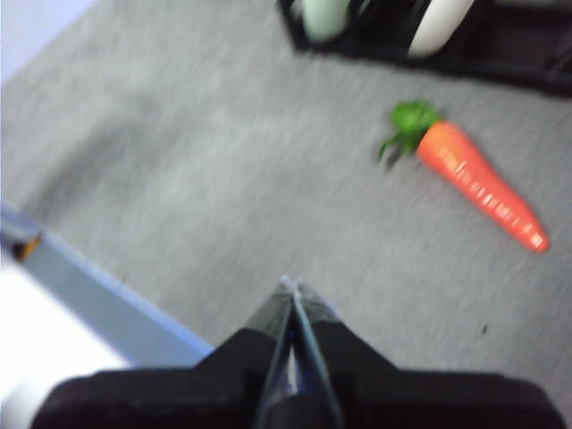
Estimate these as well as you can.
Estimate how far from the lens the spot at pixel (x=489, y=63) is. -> Approximately 0.416 metres
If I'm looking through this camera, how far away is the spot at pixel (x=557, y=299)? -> Approximately 0.305 metres
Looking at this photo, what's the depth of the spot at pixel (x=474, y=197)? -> Approximately 0.346 metres
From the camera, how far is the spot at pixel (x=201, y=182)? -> Approximately 0.473 metres
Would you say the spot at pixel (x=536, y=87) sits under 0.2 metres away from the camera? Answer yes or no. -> No
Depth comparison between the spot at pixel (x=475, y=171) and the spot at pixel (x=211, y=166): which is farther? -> The spot at pixel (x=211, y=166)
